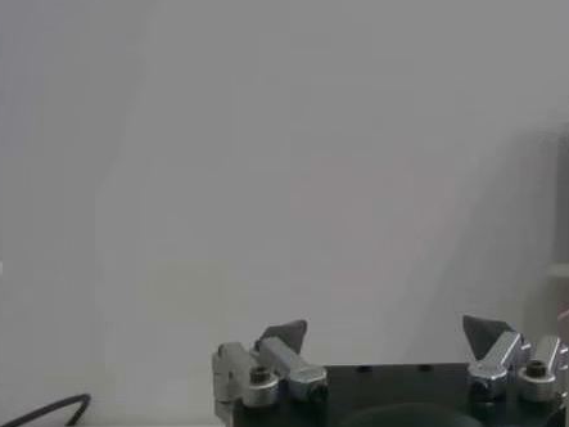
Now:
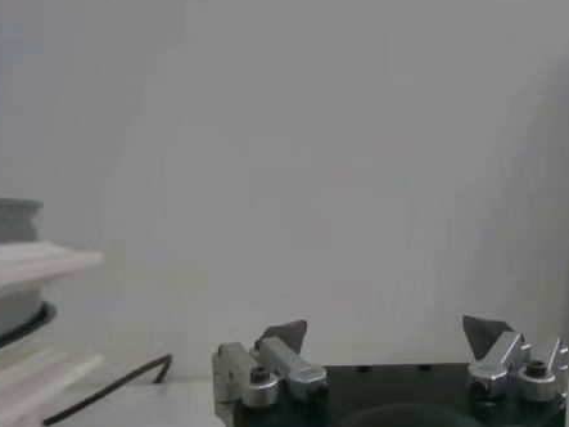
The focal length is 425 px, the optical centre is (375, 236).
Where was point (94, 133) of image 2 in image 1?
[45, 152]
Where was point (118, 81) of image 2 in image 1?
[80, 104]
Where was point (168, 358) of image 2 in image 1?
[86, 397]
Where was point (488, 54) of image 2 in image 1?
[450, 118]
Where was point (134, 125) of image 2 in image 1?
[89, 149]
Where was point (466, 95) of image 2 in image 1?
[427, 154]
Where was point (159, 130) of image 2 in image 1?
[115, 156]
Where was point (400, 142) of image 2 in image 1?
[359, 191]
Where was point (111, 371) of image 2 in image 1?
[17, 409]
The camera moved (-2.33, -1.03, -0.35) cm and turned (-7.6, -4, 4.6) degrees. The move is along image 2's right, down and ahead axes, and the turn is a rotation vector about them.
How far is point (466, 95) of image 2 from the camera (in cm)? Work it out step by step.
Same point in image 1: (427, 154)
Lens distortion: small
With the camera's turn undone = (427, 154) rotated by (7.6, 4, -4.6) degrees = (450, 87)
Disparity in x = 450 - 466 = -16 px
Pixels from centre = 450 - 375 = 75 px
Depth = (focal length · move right - pixels from centre · move ahead) / disparity = (425 · (-2.33) - 75 · (-0.35)) / (-16) = (-990.25 - (-26.25)) / (-16) = -964 / (-16) = 60.2 cm
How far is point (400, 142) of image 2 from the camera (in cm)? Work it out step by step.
Same point in image 1: (359, 191)
Lens distortion: small
With the camera's turn undone = (359, 191) rotated by (7.6, 4, -4.6) degrees = (383, 133)
Disparity in x = 383 - 400 = -17 px
Pixels from centre = 383 - 375 = 8 px
Depth = (focal length · move right - pixels from centre · move ahead) / disparity = (425 · (-2.33) - 8 · (-0.35)) / (-17) = (-990.25 - (-2.8)) / (-17) = -987.45 / (-17) = 58.1 cm
